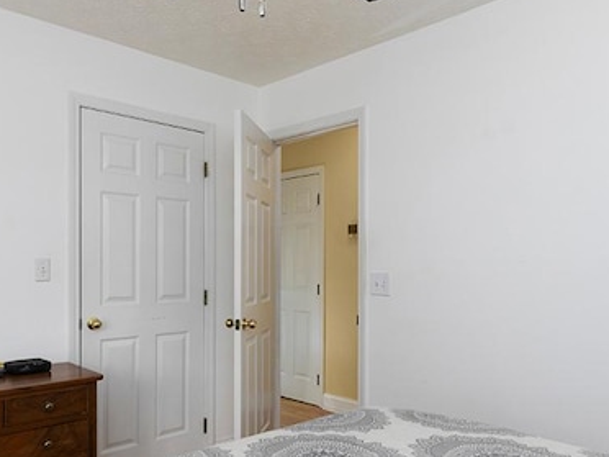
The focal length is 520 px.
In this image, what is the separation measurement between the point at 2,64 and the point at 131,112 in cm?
64

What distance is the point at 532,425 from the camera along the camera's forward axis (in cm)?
217

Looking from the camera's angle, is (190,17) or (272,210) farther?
(272,210)

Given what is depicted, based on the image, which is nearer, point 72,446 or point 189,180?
point 72,446

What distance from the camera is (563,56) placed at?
7.22 ft

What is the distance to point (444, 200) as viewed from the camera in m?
2.54

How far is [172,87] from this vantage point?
3100 mm

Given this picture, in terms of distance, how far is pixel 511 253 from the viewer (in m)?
2.29

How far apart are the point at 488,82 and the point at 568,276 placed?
0.93 metres

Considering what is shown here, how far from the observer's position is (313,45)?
286cm

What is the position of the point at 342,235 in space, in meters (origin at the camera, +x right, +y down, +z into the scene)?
(0.31, 0.06, 4.26)

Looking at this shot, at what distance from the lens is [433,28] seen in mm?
2632

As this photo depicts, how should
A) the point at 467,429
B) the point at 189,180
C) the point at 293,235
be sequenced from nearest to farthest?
the point at 467,429, the point at 189,180, the point at 293,235

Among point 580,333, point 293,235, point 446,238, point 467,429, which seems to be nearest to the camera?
point 467,429

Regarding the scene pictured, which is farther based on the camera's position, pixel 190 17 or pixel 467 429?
pixel 190 17

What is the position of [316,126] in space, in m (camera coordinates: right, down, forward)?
(0.07, -0.59, 3.16)

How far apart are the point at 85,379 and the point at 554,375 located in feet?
6.45

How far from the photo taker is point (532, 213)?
7.35 ft

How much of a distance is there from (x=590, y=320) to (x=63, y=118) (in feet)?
8.46

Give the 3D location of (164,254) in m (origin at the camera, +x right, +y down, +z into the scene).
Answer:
(-0.81, 0.16, 2.99)

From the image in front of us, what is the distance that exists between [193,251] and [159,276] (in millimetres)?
267

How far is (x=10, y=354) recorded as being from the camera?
240 cm

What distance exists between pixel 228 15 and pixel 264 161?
908 mm
